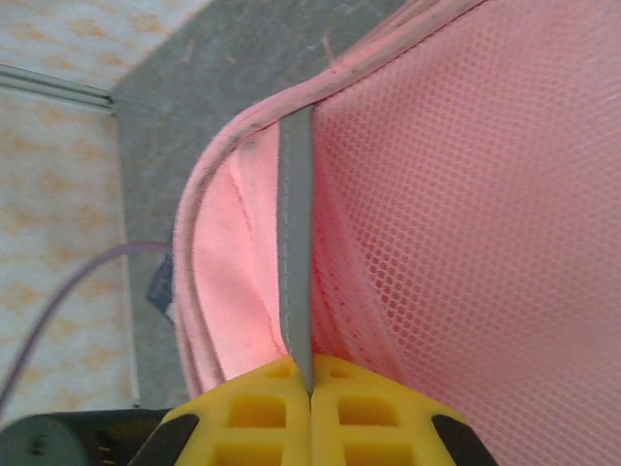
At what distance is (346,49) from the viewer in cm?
39.7

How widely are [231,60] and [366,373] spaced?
0.53 metres

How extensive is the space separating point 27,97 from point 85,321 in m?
0.45

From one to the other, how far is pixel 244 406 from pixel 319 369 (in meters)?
0.02

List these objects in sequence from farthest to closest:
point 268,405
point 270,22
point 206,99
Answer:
point 206,99
point 270,22
point 268,405

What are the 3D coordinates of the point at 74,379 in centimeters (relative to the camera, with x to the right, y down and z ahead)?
(-46.8, 29.1, 73.2)

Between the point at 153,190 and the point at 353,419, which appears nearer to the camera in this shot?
the point at 353,419

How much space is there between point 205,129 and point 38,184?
0.41 m

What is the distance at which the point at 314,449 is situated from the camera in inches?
2.18

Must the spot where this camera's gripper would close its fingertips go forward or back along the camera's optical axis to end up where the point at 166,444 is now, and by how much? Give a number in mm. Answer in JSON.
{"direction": "back", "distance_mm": 37}

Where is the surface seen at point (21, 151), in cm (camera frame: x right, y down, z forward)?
(-55.0, -14.6, 70.6)

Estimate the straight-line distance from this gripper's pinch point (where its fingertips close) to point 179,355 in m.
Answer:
0.60

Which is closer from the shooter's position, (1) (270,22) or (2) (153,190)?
(1) (270,22)

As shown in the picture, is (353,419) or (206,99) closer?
(353,419)

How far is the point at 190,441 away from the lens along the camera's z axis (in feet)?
0.19

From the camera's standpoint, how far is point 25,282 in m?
0.69

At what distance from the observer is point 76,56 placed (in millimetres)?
669

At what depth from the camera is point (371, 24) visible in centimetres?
37.7

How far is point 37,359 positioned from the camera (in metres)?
0.69

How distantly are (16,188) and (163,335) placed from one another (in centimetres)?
39.0

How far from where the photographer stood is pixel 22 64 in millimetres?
681

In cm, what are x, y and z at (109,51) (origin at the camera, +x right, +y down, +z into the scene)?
(-36.2, -31.4, 66.3)

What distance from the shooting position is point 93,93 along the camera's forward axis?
2.600 feet

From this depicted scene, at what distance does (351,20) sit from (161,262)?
485 millimetres

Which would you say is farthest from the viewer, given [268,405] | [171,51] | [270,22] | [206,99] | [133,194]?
[133,194]

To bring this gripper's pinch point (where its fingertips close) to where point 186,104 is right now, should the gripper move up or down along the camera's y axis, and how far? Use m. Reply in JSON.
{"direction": "up", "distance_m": 0.232}

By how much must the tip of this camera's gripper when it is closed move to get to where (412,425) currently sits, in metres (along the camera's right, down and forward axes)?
(0.015, -0.004, -0.033)
